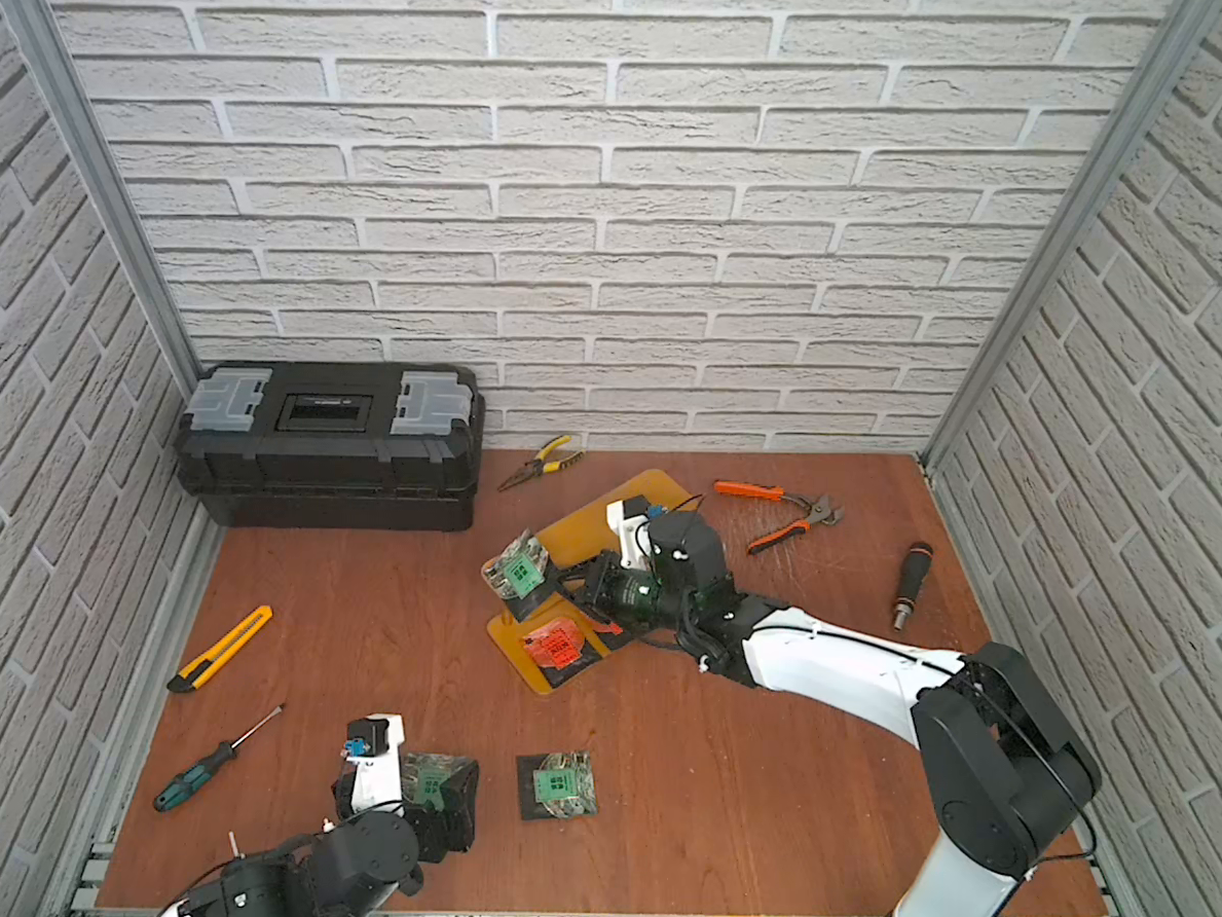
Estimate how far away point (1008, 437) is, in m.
1.088
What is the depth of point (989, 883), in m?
0.530
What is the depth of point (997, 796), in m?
0.472
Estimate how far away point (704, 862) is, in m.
0.836
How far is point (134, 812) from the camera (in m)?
0.865
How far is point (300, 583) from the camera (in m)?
1.067
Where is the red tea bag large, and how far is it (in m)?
(557, 647), 0.988 m
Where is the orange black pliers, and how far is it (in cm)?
(822, 510), 114.5 cm
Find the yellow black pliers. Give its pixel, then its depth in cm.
(537, 466), 120.3 cm
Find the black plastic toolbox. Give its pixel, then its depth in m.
(300, 449), 0.997 m
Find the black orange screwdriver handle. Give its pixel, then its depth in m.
(918, 557), 1.080 m
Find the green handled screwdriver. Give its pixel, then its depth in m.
(186, 781), 0.862 m
